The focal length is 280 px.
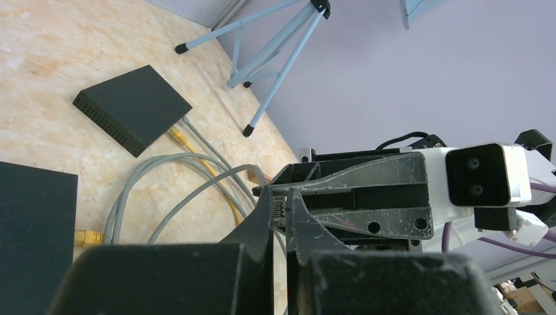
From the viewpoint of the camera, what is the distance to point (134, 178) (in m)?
0.336

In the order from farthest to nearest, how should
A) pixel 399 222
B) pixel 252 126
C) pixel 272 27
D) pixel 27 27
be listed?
pixel 272 27 → pixel 252 126 → pixel 27 27 → pixel 399 222

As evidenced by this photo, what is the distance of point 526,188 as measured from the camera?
0.177m

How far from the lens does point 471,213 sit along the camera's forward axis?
0.656ft

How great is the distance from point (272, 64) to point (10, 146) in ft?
2.283

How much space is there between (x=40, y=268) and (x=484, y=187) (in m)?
0.328

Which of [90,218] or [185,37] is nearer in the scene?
[90,218]

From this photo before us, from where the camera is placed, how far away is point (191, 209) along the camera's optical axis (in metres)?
0.401

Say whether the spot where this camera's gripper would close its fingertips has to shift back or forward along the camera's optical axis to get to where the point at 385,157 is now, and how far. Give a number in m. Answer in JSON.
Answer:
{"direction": "forward", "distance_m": 0.045}

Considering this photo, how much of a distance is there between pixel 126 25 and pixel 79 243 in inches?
17.43

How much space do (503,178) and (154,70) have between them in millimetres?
490

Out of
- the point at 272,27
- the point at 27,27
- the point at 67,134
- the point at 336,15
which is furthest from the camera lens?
the point at 272,27

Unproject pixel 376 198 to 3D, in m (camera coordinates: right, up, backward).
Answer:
(0.064, -0.028, -0.193)

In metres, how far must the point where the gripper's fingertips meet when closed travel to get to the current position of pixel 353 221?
0.057

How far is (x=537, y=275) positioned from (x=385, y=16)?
0.822 metres

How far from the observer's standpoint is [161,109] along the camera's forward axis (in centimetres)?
43.2

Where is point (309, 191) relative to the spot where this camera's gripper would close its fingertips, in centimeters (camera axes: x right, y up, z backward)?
(1.7, -0.2, -2.5)

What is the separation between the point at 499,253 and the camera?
701mm

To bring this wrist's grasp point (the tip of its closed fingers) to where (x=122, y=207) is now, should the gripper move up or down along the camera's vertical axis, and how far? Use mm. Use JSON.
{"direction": "down", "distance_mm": 35}

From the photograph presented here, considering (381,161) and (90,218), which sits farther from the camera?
(90,218)

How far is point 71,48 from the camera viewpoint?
0.397m

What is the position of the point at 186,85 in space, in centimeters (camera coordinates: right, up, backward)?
(-19.6, 14.7, -57.7)

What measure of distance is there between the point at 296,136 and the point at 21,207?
27.44 inches

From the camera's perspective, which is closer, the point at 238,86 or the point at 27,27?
the point at 27,27

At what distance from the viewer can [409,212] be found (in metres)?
0.186

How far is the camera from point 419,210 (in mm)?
187

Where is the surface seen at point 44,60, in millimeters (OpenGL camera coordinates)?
(-300, 122, -353)
